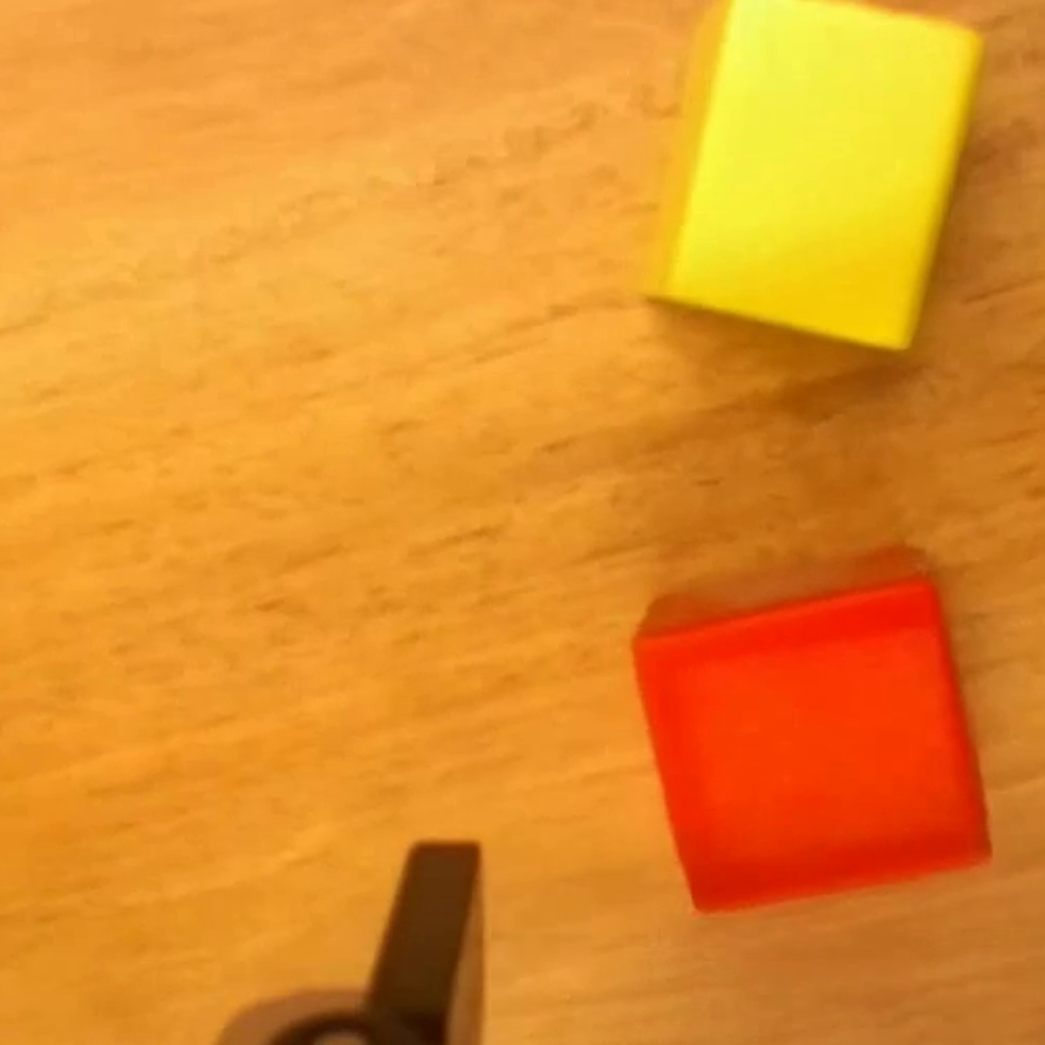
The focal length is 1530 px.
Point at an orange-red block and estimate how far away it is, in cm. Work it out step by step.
Location: (801, 692)
Edge pixels: (656, 765), (961, 700)
Span in pixels = √((961 - 656)² + (765 - 700)²) = 312 px
Actual span ≈ 3.7 cm
Distance from the camera = focal length × actual span / span in pixels = 1530 × 3.7 / 312 = 18.1 cm
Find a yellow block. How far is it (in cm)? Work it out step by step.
Location: (828, 86)
Edge pixels: (681, 133), (950, 193)
Span in pixels = √((950 - 681)² + (193 - 133)²) = 276 px
Actual span ≈ 3.1 cm
Distance from the camera = focal length × actual span / span in pixels = 1530 × 3.1 / 276 = 17.2 cm
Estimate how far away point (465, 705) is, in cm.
21.6
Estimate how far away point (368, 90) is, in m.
0.20
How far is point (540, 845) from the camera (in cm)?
22.1
